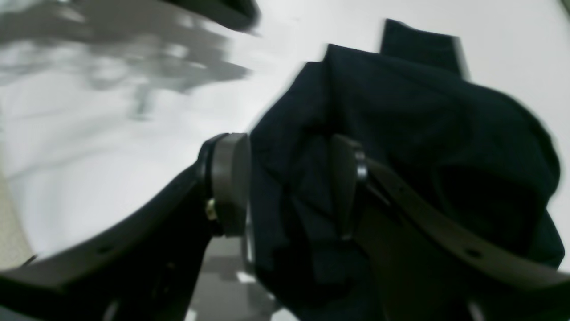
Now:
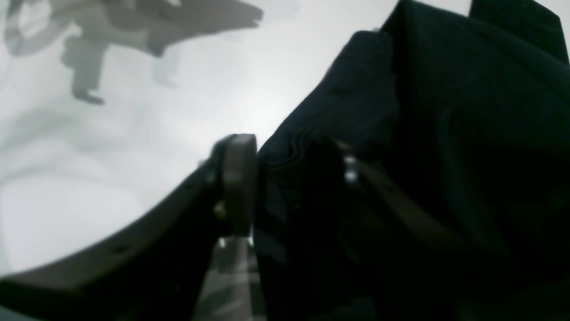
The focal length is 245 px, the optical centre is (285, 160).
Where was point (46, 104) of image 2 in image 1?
[119, 121]
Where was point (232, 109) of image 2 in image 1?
[230, 124]
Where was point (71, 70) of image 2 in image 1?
[136, 102]
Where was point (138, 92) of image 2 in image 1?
[174, 114]
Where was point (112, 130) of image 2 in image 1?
[157, 136]
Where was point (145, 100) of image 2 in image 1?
[178, 119]
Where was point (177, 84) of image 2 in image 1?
[197, 110]
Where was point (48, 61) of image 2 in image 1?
[124, 97]
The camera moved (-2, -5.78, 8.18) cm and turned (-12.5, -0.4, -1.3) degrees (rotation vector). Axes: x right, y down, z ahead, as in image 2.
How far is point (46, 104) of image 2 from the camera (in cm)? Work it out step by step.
Same point in image 1: (119, 121)
Lens distortion: small
With the camera's turn undone = (119, 121) rotated by (12.5, 0.4, 1.3) degrees = (113, 60)
Shift in x = 113 - 46 = 67 px
Pixels from centre = 113 - 285 = -172 px
Depth = (focal length × move right - pixels from centre × move ahead) / shift = (245 × (-2) - (-172) × 8.18) / 67 = (-490 - (-1406.96)) / 67 = 916.96 / 67 = 13.7 cm
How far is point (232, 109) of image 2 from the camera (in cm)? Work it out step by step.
Same point in image 1: (230, 124)
Lens distortion: small
With the camera's turn undone = (230, 124) rotated by (12.5, 0.4, 1.3) degrees = (230, 65)
Shift in y = 65 - 109 = -44 px
Pixels from centre = 65 - 160 = -95 px
Depth = (focal length × move down - pixels from centre × move ahead) / shift = (245 × (-5.78) - (-95) × 8.18) / (-44) = (-1416.1 - (-777.1)) / (-44) = -639 / (-44) = 14.5 cm
